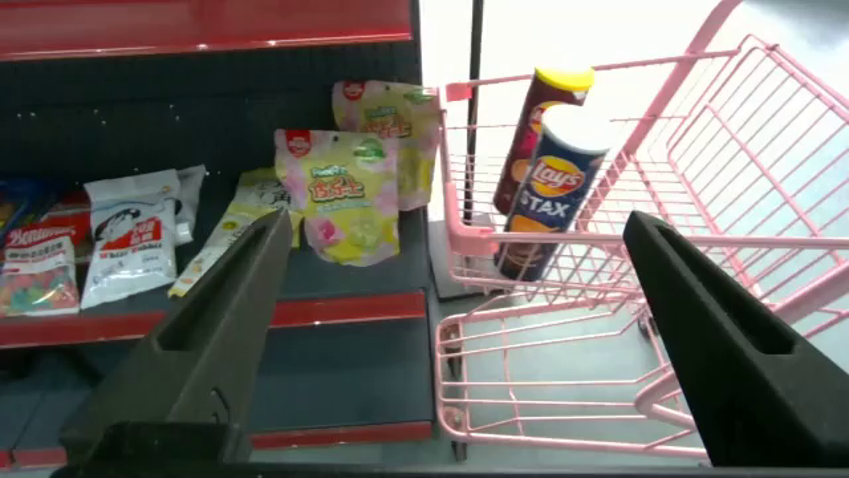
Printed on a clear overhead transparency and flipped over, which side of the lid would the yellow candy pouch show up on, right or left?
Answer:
right
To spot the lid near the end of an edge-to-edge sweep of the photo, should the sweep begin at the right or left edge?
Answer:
left
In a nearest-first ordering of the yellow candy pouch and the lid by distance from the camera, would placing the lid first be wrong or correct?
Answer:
correct
